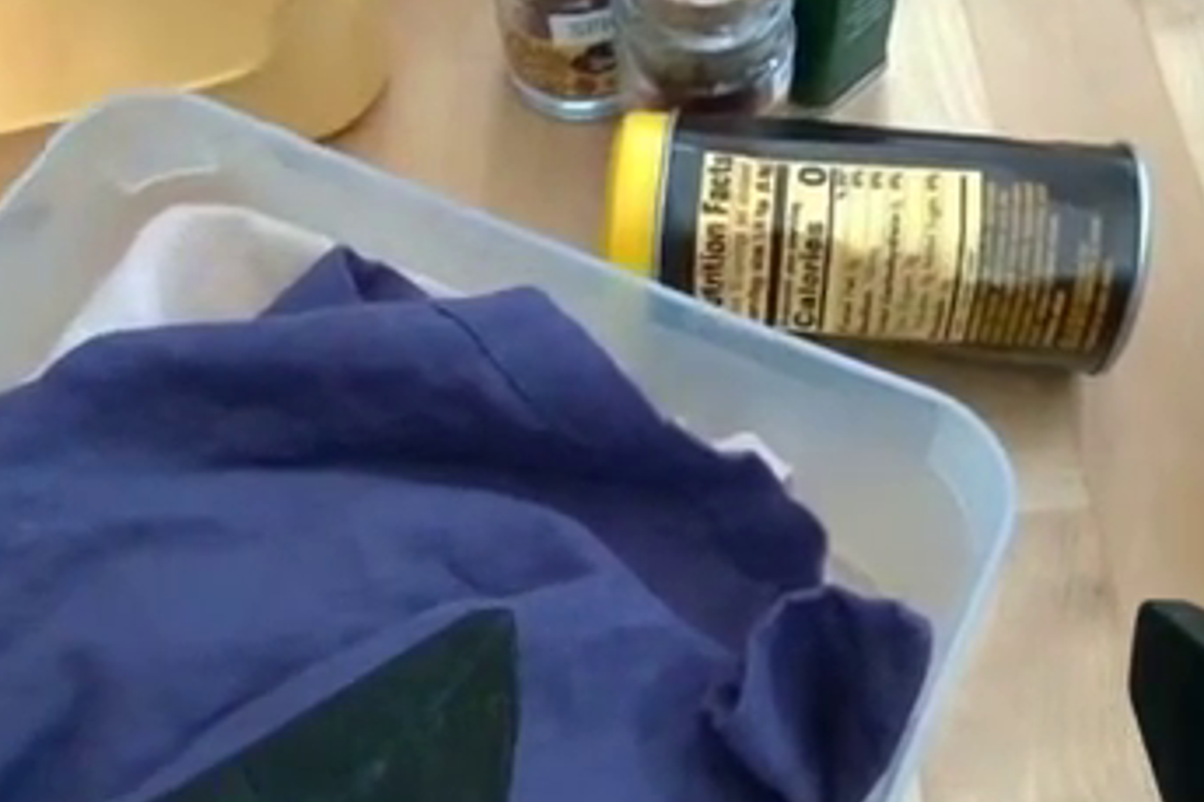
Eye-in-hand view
Of the purple cloth and the yellow-lidded jar, the camera is farther from the yellow-lidded jar.
The estimated width of the yellow-lidded jar is 0.045m.
The maximum extent of the yellow-lidded jar is roughly 0.107m.
